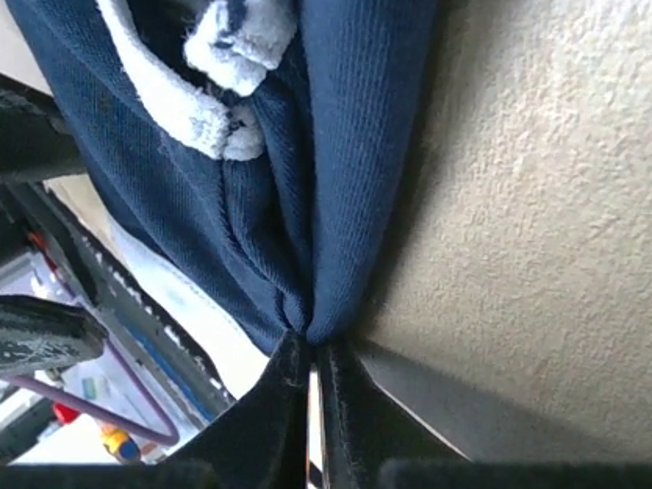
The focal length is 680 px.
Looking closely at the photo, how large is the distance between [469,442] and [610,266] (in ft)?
0.208

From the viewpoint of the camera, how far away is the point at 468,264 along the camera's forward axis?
93mm

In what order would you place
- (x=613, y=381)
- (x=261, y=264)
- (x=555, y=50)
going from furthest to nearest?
(x=261, y=264) → (x=613, y=381) → (x=555, y=50)

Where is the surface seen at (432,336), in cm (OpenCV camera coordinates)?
(1.8, 1.6, 11.4)

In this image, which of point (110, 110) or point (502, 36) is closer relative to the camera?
point (502, 36)

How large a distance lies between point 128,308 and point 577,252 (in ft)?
1.050

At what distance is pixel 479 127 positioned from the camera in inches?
2.97

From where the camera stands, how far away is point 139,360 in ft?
1.379

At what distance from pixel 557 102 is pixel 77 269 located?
14.87 inches

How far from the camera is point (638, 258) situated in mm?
68

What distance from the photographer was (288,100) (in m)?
0.083

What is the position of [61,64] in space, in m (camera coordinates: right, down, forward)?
(-0.043, -0.029, 0.112)

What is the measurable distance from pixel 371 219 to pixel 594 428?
0.136ft

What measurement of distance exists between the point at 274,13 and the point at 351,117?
0.014 meters

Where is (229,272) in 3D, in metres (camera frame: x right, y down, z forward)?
(-0.019, 0.006, 0.136)

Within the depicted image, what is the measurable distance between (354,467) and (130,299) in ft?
0.940

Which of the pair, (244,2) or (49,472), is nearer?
(49,472)

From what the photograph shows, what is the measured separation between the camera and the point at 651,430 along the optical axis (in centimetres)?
8.2

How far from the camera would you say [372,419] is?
91mm

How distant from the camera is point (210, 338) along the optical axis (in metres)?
0.256

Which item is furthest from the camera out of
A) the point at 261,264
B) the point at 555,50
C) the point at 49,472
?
the point at 261,264

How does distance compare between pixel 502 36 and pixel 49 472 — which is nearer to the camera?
pixel 49 472

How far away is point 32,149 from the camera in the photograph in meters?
0.182
